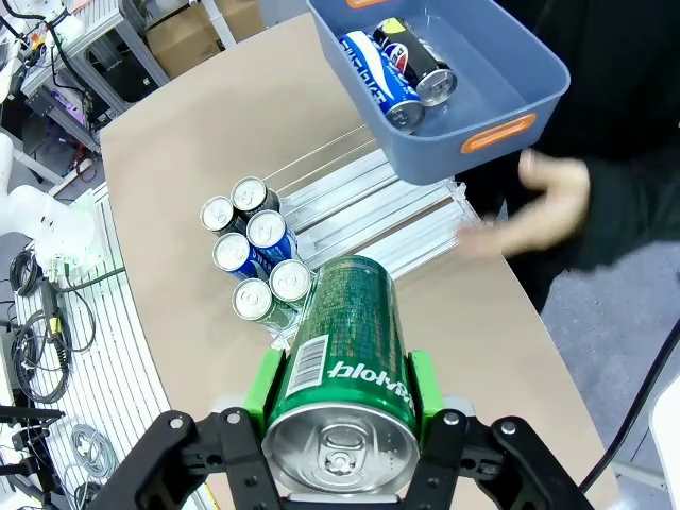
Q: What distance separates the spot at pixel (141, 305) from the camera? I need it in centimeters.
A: 63.6
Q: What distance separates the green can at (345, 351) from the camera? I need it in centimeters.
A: 12.0
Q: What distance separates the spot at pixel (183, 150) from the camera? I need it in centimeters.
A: 71.1
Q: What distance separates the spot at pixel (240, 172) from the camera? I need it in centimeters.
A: 67.4
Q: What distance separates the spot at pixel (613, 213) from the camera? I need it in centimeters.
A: 30.9
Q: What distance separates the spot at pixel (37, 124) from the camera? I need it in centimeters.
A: 178.4
